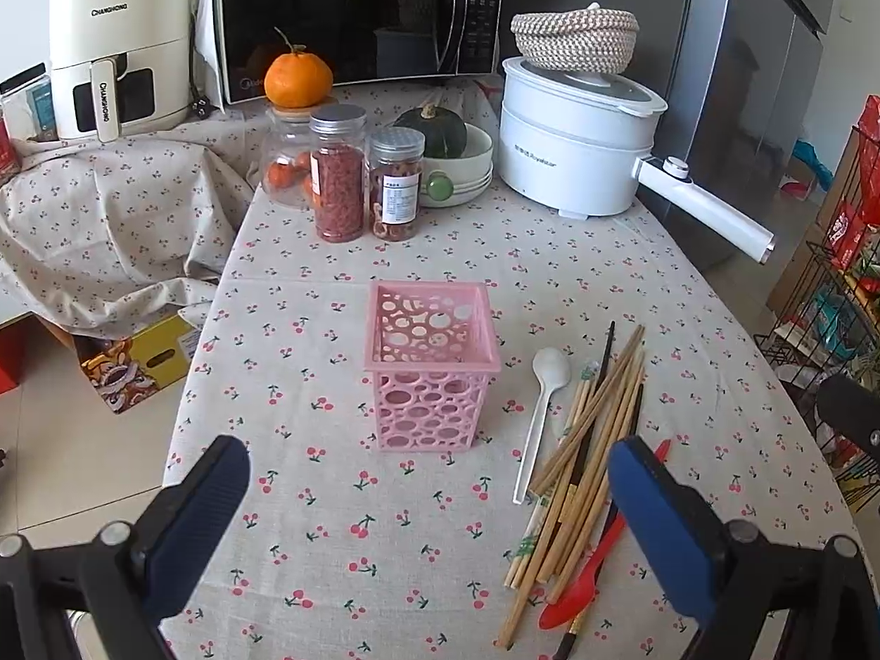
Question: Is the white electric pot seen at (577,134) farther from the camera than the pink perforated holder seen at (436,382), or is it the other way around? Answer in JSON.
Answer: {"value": "white electric pot"}

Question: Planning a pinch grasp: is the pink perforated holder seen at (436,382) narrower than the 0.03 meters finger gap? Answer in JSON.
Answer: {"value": false}

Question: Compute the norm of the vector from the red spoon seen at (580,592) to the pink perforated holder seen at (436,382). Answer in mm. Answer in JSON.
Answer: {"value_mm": 164}

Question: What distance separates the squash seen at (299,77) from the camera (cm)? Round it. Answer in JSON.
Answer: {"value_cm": 42}

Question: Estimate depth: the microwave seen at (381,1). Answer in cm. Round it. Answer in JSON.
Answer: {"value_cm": 50}

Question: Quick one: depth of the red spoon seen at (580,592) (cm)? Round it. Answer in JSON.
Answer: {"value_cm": 22}

